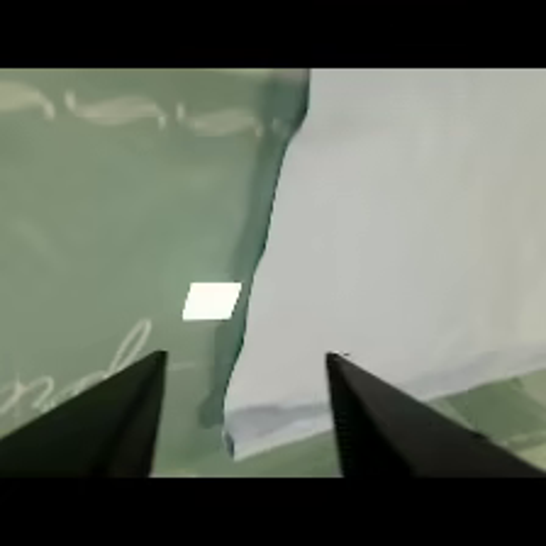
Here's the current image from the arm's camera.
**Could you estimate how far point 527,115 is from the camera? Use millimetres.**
Approx. 264 millimetres.

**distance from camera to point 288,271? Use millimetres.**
Approx. 247 millimetres.

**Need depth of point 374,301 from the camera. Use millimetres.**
Approx. 281 millimetres.

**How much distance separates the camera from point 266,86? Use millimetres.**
Approx. 200 millimetres.

